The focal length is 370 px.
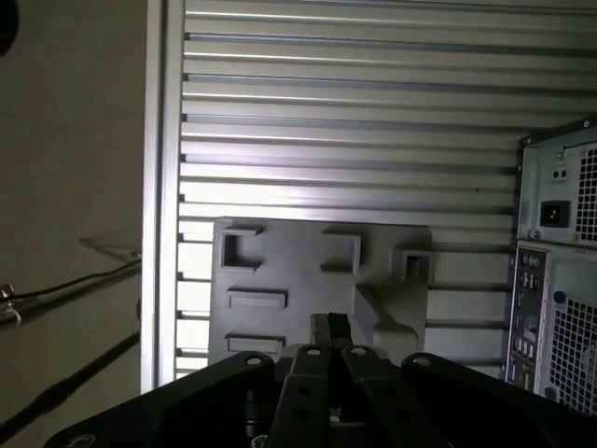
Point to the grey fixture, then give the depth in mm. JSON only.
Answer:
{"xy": [298, 279], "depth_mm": 366}

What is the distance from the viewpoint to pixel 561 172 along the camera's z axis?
325mm

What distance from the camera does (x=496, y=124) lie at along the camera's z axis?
14.29 inches

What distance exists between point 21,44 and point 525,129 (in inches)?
55.97

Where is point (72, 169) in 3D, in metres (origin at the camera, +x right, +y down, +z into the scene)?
(-0.722, -0.186, 1.163)

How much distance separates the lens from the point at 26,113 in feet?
3.80

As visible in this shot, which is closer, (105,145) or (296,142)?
(296,142)

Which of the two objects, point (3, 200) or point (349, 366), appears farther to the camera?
point (3, 200)

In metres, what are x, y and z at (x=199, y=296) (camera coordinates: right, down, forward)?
(-0.102, 0.069, 0.375)

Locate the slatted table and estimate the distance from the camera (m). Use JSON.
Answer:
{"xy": [354, 112], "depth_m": 0.363}

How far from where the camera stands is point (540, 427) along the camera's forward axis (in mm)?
82

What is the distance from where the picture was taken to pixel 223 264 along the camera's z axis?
328 millimetres

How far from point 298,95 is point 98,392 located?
1255 millimetres

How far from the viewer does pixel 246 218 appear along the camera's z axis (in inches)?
14.47

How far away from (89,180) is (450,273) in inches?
45.47

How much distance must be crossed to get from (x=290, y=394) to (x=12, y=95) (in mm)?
1468

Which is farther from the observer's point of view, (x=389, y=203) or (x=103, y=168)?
(x=103, y=168)

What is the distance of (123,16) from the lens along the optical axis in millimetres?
1130

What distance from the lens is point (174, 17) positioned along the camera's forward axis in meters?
0.36
